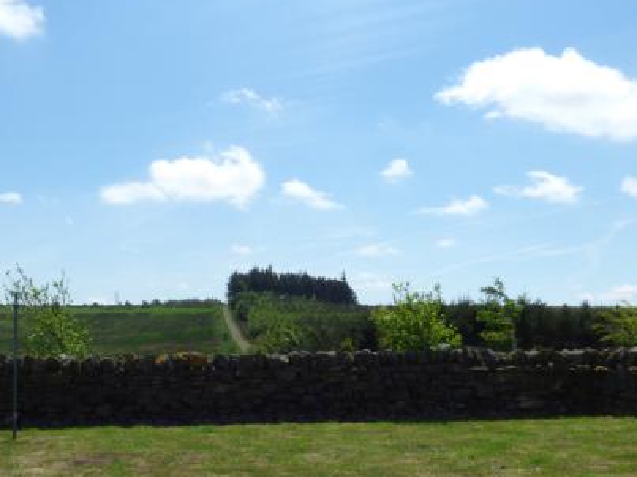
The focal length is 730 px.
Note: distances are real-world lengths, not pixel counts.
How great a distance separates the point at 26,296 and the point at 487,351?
675 inches

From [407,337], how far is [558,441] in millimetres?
9437

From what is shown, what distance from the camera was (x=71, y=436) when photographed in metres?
13.1

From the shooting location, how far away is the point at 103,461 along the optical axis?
1041cm

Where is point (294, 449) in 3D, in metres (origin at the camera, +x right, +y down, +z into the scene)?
(-0.38, 3.38, 11.44)

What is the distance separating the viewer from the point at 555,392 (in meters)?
16.0

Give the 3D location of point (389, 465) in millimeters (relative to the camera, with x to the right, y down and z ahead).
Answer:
(989, 3169, 10027)

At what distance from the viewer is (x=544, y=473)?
9359 millimetres

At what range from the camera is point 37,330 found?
2444cm

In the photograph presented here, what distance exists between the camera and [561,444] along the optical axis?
37.9 feet

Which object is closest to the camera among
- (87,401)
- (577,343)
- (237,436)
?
(237,436)

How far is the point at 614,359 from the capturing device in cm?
1597

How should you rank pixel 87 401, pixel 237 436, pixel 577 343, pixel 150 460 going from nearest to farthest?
pixel 150 460, pixel 237 436, pixel 87 401, pixel 577 343

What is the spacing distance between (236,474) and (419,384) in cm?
726

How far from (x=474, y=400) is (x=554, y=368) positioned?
6.20 feet

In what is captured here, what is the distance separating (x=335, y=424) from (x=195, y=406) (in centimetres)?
315

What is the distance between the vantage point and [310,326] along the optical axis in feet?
150

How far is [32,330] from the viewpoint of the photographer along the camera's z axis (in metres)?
25.3

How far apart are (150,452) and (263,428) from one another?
10.5ft

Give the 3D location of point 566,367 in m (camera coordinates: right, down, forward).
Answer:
(5.44, 2.86, 16.16)

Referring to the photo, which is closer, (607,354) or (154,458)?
(154,458)

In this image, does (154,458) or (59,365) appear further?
(59,365)

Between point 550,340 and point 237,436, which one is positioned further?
point 550,340
